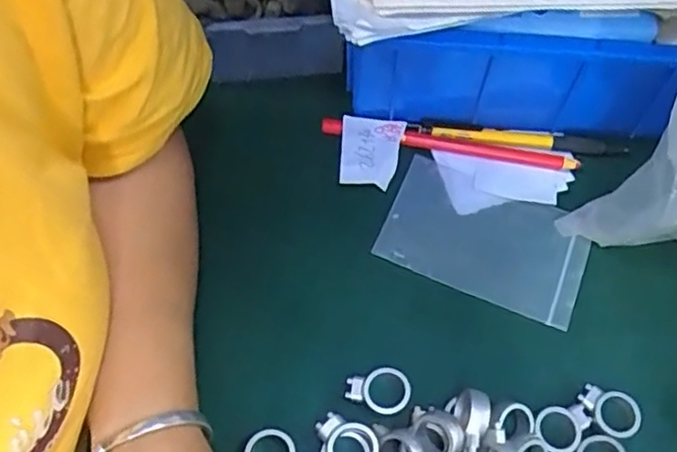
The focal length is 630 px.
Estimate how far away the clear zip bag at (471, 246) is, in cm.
39.0
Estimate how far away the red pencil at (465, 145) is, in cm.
41.6
